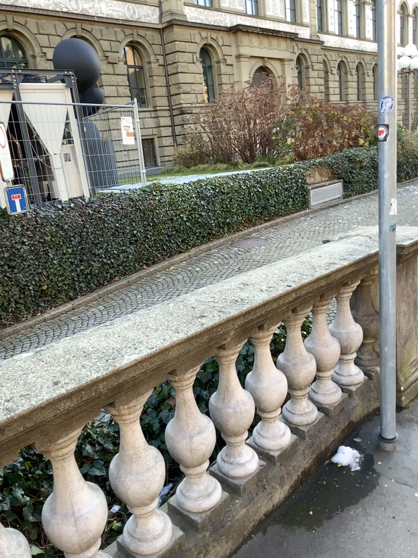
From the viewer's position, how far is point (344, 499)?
7.04 ft

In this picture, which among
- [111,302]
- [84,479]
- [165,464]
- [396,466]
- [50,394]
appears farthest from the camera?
[396,466]

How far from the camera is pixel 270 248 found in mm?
2580

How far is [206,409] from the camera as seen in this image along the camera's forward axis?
7.61 feet

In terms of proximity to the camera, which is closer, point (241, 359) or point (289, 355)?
point (289, 355)

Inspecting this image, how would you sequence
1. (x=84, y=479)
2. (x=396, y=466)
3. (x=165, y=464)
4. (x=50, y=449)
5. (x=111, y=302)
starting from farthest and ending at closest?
1. (x=396, y=466)
2. (x=84, y=479)
3. (x=165, y=464)
4. (x=111, y=302)
5. (x=50, y=449)

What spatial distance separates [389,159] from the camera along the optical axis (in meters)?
2.03

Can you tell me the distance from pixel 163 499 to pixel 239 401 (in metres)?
0.49

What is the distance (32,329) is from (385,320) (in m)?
1.61

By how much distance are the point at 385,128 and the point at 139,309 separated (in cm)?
130

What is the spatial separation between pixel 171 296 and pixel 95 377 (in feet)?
2.05

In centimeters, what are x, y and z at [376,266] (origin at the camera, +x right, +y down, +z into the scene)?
(85, -3, 231)

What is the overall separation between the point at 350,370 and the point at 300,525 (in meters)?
0.90

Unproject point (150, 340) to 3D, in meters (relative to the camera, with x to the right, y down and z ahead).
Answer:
(-0.18, 0.21, 1.42)

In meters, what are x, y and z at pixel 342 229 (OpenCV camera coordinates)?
(0.88, -0.29, 3.04)

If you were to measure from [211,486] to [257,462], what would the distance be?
258mm

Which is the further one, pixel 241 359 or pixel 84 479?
pixel 241 359

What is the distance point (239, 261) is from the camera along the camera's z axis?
7.57 ft

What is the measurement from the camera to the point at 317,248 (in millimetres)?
2469

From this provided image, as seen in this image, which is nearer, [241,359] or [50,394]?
[50,394]

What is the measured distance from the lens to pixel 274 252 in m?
2.45

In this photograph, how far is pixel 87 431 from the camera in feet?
8.23

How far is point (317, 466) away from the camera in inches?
93.0
